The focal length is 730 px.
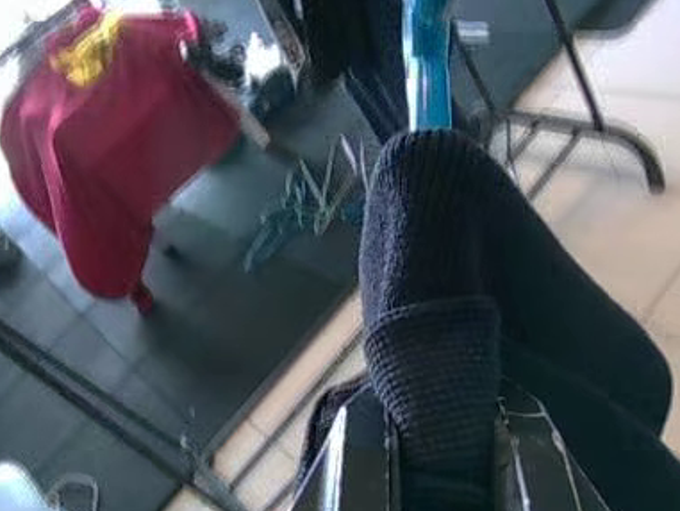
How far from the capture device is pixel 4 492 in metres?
1.186

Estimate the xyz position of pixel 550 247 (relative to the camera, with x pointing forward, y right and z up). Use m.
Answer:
(0.108, 0.032, 0.001)

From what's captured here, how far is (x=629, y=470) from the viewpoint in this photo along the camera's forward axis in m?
0.108

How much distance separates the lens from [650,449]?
0.365 feet

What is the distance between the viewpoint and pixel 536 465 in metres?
0.075

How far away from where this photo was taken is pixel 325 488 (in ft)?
0.246

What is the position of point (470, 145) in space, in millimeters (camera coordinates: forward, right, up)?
(95, 17, 14)

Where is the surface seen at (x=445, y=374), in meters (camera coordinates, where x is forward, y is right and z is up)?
(0.084, 0.012, -0.014)

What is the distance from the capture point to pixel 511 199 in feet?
0.329

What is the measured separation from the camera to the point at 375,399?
3.41 inches

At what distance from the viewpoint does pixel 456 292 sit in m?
0.090

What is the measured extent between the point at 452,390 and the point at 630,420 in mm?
47

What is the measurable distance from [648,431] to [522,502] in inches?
2.19

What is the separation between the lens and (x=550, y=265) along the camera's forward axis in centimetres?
10.9
